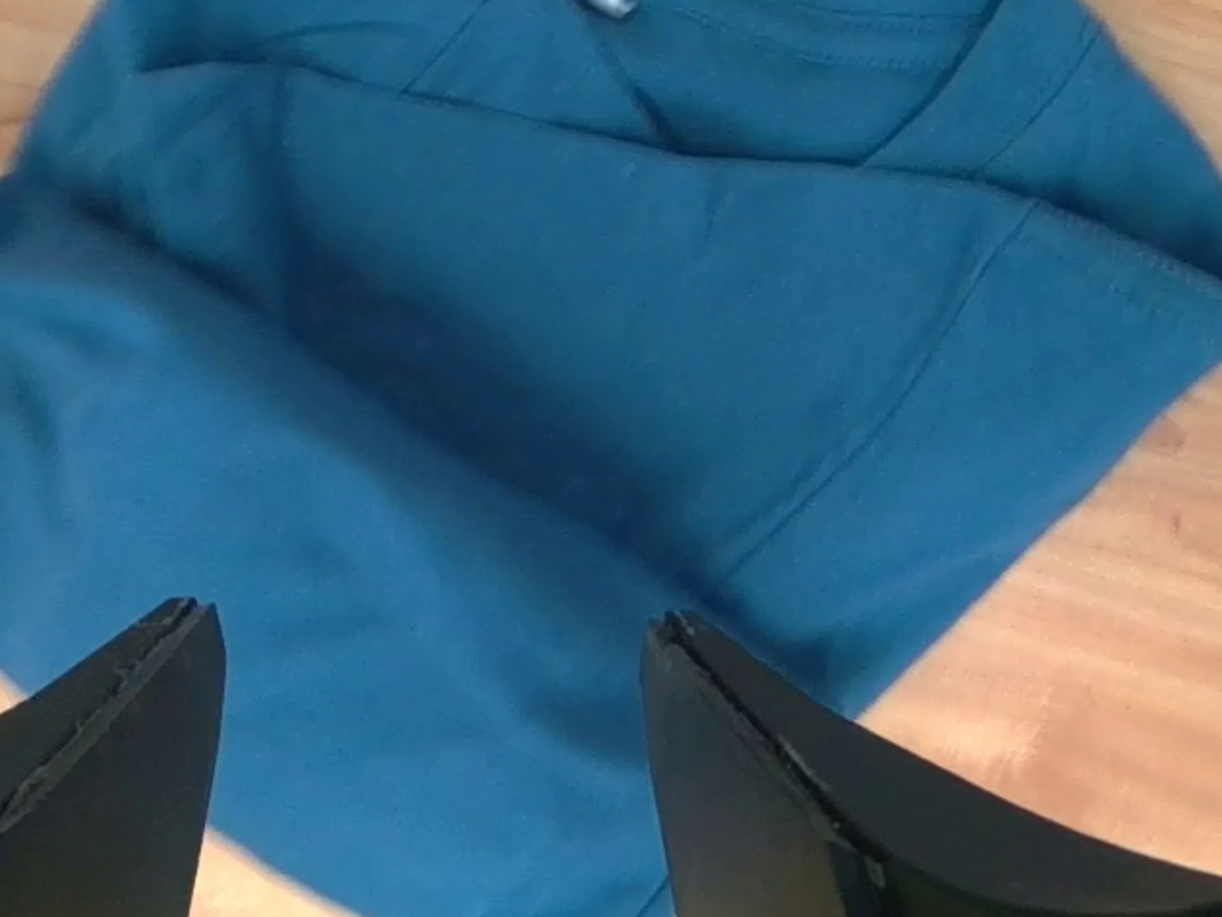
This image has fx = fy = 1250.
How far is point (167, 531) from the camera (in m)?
0.288
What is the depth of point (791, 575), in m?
0.292
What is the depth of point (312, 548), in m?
0.277
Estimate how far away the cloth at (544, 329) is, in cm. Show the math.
Physical size: about 24.2 cm
Edges: (92, 17), (957, 615)
Apparent size = sqrt((957 - 92)^2 + (615 - 17)^2) = 1052 px
Distance from the camera = focal length * physical size / apparent size = 1250 * 24.2 / 1052 = 28.8 cm
